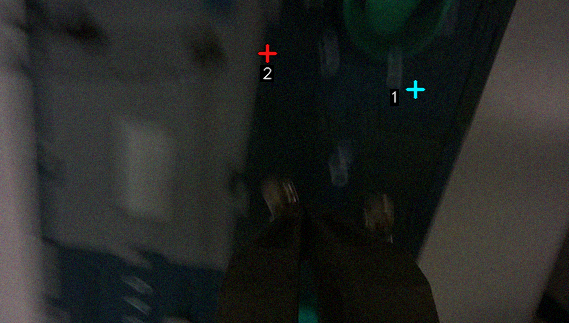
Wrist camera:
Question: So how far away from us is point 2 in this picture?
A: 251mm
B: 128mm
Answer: B

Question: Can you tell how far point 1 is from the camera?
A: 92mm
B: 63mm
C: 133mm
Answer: C

